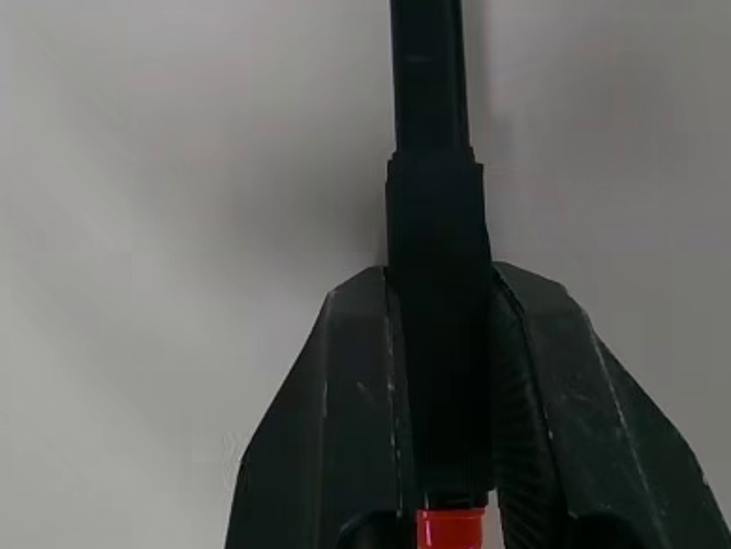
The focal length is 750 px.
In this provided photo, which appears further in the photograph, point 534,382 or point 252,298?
point 252,298

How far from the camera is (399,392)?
6.9cm

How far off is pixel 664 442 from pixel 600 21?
0.212 feet

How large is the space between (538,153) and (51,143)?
7.1 cm

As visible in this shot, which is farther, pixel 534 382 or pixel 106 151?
pixel 106 151

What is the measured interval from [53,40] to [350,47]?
0.146 feet

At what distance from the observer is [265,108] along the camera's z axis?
0.10 m

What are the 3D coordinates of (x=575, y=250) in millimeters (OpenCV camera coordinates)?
(29, -3, 103)

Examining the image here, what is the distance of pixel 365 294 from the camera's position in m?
0.08

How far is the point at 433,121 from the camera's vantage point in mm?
94

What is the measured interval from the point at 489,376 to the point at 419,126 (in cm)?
3.2

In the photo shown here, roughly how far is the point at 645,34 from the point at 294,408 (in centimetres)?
7.5

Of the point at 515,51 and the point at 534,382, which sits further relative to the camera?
the point at 515,51

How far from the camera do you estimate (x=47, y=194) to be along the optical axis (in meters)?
0.11

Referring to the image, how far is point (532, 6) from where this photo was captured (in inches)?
4.08

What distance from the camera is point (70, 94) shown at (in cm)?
10.8

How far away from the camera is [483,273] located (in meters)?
0.09

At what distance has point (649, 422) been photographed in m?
0.07

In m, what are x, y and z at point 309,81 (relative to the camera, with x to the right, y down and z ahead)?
(-0.008, -0.027, 0.104)

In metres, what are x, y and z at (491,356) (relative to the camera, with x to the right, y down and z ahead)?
(0.014, 0.009, 0.086)
